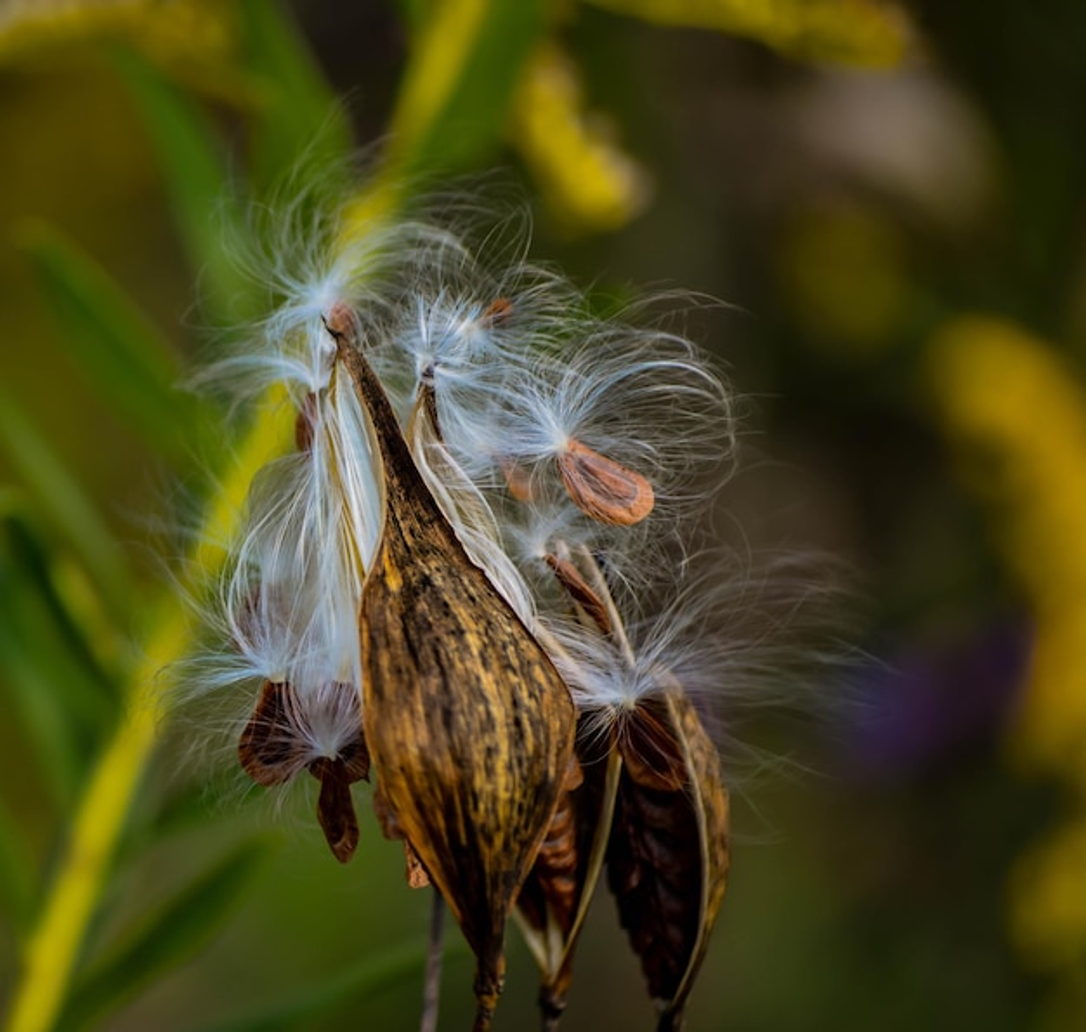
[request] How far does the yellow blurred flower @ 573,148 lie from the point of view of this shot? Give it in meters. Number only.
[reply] 0.219
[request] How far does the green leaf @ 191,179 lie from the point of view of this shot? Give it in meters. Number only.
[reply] 0.215
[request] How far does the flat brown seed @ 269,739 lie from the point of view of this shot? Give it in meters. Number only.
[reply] 0.154
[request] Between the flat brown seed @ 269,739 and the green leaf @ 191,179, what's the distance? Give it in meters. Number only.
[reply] 0.079
